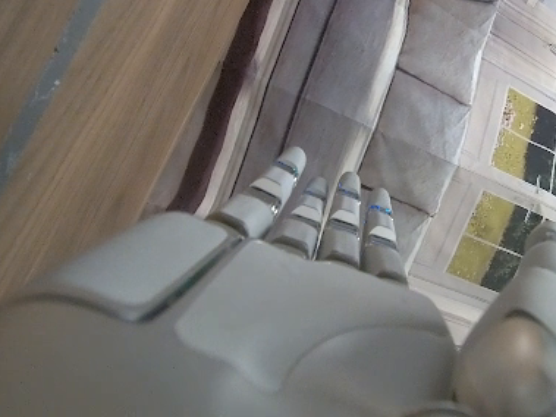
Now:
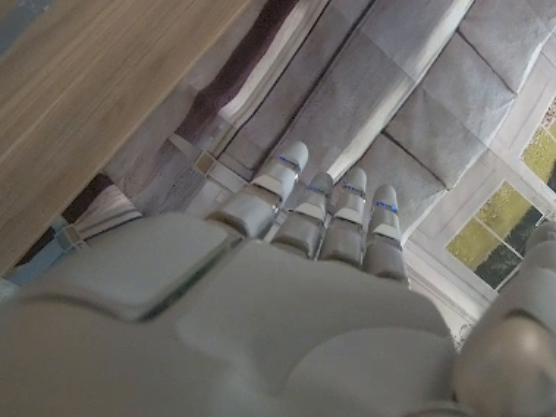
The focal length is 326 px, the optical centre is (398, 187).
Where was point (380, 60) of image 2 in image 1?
[333, 119]
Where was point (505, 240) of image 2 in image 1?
[500, 244]
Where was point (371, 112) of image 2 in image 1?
[338, 168]
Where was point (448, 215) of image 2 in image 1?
[439, 240]
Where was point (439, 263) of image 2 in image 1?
[444, 288]
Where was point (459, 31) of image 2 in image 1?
[399, 67]
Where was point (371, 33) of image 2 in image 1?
[317, 97]
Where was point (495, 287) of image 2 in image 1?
[500, 291]
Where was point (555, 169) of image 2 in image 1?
[527, 163]
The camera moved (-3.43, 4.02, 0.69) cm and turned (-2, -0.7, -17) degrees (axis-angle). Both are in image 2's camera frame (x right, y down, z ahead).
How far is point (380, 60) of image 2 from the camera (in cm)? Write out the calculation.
Match in image 1: (333, 119)
Lens distortion: small, but non-square pixels can throw off triangulation
Depth by eye ≈ 51.5 cm
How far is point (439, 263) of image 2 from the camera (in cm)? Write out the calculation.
Match in image 1: (444, 288)
Lens distortion: small, but non-square pixels can throw off triangulation
Depth by eye ≈ 61.5 cm
